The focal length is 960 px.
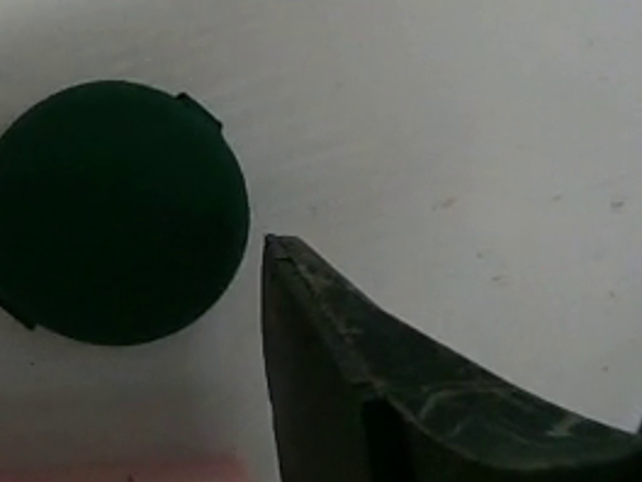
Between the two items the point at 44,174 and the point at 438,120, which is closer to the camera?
the point at 44,174

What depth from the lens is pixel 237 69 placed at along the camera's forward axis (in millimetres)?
186

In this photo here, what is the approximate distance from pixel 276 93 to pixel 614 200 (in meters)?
0.081

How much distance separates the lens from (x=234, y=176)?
186 millimetres

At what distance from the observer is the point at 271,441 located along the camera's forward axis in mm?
210

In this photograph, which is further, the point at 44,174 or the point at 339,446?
the point at 44,174

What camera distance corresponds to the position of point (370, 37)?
0.193m

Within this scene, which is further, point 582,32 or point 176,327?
point 582,32

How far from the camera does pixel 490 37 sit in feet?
0.663

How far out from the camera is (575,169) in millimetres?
217

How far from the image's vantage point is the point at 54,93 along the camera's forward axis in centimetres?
17.1

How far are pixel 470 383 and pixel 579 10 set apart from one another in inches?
5.35

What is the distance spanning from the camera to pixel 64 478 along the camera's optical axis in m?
0.192

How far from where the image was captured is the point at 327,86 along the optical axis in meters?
0.193

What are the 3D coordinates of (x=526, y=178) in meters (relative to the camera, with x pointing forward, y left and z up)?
(0.214, -0.043, 0.014)

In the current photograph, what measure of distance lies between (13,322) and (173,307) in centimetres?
3.2

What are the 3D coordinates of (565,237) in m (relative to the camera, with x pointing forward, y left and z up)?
(0.221, -0.052, 0.001)

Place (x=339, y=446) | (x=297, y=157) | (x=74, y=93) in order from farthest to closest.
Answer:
(x=297, y=157) > (x=74, y=93) > (x=339, y=446)

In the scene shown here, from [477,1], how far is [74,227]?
0.306 feet

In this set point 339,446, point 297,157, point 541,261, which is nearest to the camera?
point 339,446

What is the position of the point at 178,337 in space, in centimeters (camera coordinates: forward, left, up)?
(19.7, 2.9, -2.0)

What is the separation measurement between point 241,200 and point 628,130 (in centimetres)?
8.8
